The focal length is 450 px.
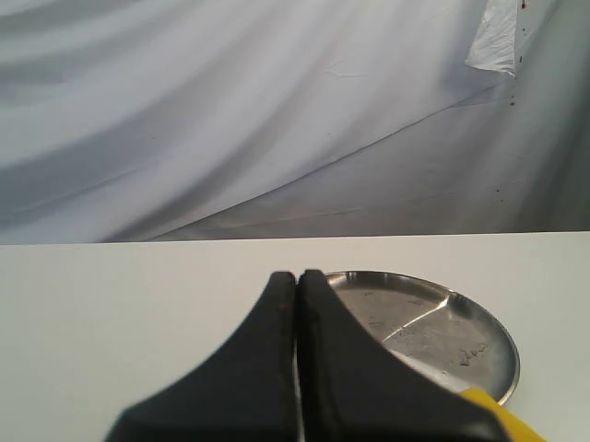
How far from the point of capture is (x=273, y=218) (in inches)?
48.74

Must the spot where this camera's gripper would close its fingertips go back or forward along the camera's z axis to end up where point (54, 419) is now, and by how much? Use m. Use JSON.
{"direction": "forward", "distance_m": 0.267}

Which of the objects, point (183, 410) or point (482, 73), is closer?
point (183, 410)

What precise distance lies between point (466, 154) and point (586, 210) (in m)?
0.440

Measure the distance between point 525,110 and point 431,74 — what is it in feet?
0.989

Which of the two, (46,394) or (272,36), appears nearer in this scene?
(46,394)

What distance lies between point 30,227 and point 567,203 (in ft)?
4.867

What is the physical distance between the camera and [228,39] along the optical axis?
107.3cm

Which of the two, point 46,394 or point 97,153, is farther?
point 97,153

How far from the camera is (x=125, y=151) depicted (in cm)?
110.5

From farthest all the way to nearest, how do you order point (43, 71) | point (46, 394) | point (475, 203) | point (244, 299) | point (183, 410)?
point (475, 203), point (43, 71), point (244, 299), point (46, 394), point (183, 410)

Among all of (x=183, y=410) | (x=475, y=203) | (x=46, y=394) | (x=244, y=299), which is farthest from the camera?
(x=475, y=203)

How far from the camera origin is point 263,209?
122.4 centimetres

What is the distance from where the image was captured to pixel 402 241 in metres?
0.719

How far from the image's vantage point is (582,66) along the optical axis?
1253 millimetres

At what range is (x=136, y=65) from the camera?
1.053 meters

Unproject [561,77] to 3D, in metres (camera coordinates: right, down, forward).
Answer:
(0.734, -0.337, 1.254)

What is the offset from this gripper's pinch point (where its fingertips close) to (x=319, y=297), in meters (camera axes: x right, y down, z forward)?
(0.004, -0.011, -0.021)

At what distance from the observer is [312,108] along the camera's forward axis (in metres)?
1.161

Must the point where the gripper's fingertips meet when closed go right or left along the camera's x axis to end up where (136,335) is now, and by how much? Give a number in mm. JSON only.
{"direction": "left", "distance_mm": 171}

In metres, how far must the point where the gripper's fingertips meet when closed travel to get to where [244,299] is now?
0.453

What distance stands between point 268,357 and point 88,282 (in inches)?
23.88

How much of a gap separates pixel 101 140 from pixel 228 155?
299 millimetres

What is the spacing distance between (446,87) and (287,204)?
52.8 cm

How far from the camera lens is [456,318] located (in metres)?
0.505

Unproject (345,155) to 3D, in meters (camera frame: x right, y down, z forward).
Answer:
(0.140, -0.123, 1.218)

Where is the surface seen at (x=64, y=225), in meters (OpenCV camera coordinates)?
(-0.566, 0.061, 1.134)
